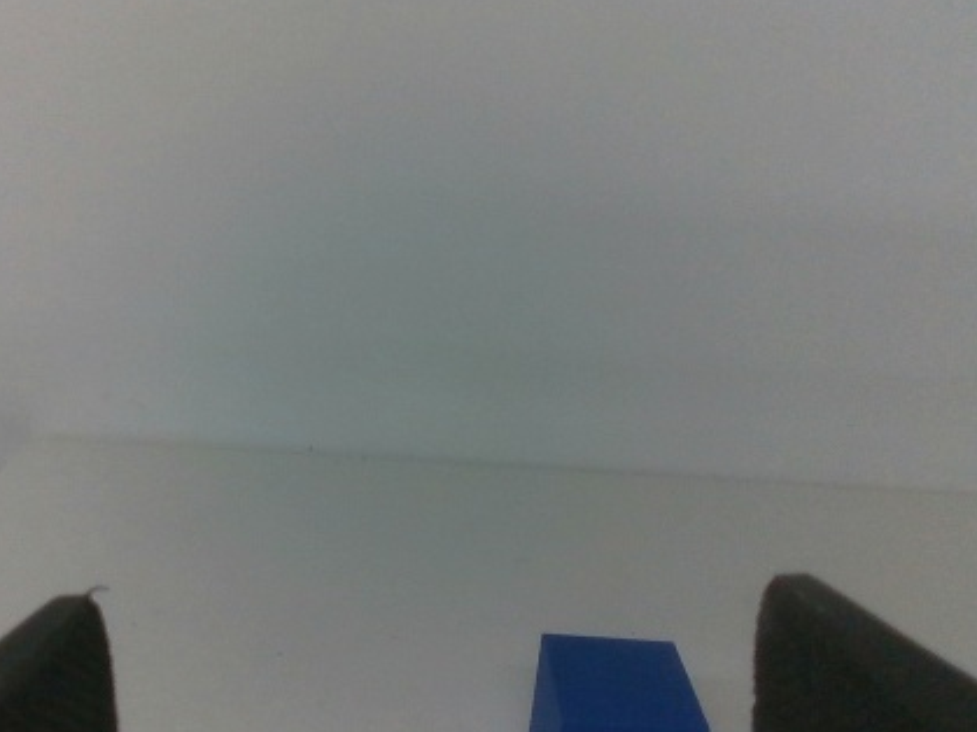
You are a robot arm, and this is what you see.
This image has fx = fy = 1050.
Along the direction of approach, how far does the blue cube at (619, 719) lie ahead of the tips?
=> 7.4 in from the fingertips.
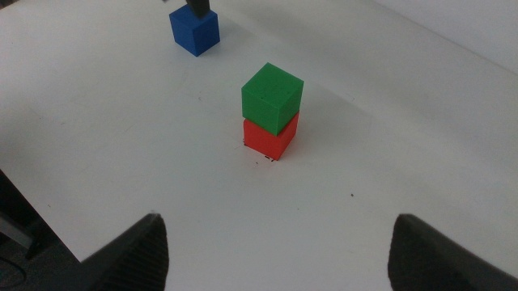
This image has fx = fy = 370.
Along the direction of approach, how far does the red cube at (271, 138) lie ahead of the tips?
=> 12.2 in from the fingertips.
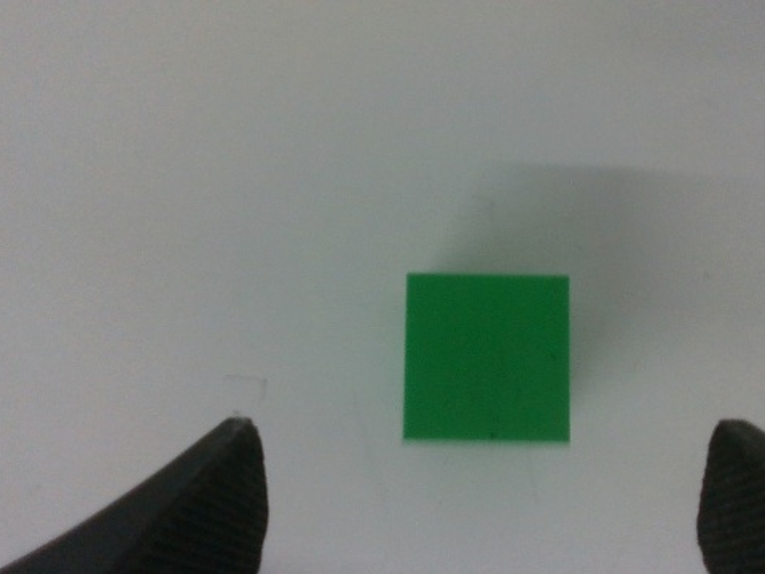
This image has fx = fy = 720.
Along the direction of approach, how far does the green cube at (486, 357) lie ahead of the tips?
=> 3.7 in from the fingertips.
